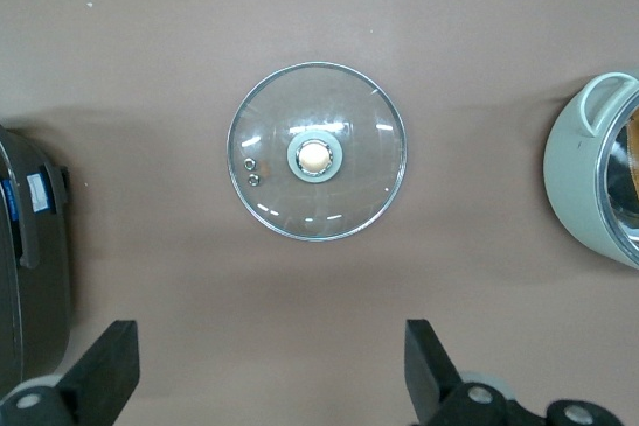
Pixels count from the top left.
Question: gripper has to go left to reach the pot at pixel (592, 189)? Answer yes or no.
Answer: no

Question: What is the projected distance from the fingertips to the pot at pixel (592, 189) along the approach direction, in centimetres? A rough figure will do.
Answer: approx. 31 cm

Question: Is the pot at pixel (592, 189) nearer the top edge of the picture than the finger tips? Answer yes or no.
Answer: yes

